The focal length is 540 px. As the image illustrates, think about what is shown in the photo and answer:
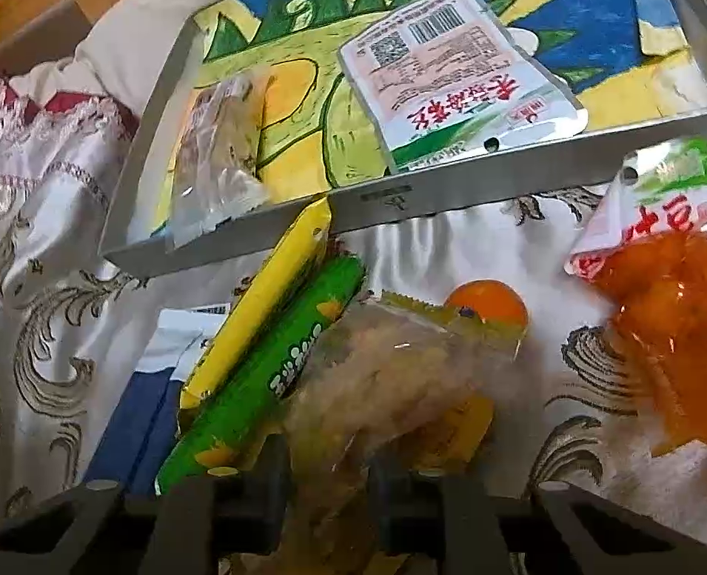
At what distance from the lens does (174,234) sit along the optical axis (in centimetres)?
27.3

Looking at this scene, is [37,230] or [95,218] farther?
[95,218]

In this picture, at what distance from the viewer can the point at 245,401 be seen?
19.7 cm

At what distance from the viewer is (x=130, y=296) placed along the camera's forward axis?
0.33 meters

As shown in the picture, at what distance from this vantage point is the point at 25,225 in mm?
315

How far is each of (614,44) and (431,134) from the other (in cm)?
11.8

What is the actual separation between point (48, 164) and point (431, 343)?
344 mm

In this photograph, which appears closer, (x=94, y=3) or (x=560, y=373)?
(x=560, y=373)

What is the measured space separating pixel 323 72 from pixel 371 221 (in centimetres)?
14.7

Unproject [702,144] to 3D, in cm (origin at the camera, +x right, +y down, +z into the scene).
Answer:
(14.1, -5.9, 18.6)

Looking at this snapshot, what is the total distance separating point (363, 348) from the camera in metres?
0.17

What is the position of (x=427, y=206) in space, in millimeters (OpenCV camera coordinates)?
(34, -37, 251)

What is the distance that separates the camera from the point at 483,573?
0.06 m

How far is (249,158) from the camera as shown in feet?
1.02

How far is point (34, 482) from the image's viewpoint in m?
0.24

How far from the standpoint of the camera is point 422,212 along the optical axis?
25.5 cm

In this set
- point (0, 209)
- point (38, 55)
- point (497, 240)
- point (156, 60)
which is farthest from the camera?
point (38, 55)

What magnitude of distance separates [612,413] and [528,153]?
0.11 m

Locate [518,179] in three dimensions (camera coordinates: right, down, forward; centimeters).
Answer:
(7.1, -4.7, 22.9)

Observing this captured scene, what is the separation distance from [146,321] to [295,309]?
0.386 ft

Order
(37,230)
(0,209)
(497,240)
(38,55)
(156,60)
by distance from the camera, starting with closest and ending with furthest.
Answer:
1. (497,240)
2. (37,230)
3. (0,209)
4. (156,60)
5. (38,55)

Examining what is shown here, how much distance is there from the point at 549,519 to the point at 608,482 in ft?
0.31

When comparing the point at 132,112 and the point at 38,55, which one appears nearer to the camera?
the point at 132,112
